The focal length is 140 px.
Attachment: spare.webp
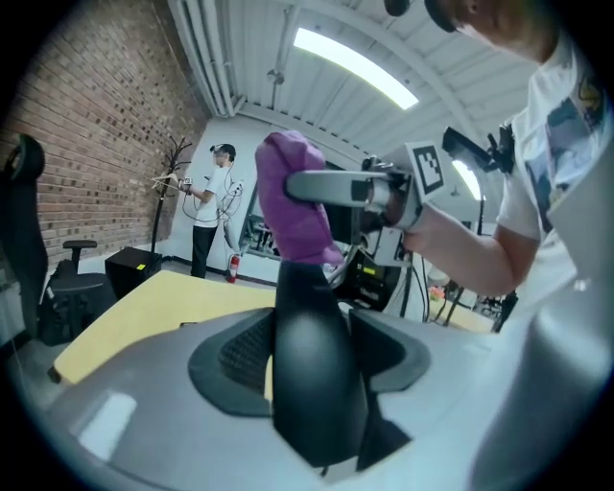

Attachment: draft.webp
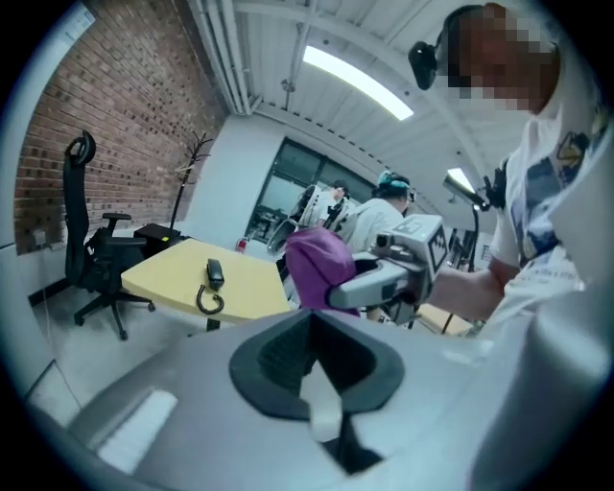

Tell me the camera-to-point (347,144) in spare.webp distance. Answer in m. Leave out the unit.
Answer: 2.25
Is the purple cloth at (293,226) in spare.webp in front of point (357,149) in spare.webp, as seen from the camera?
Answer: Yes
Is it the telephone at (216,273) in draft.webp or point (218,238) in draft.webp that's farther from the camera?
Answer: point (218,238) in draft.webp
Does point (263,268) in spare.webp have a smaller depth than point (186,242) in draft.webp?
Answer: No
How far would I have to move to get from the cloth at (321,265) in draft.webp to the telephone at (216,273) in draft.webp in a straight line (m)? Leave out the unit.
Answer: 0.47
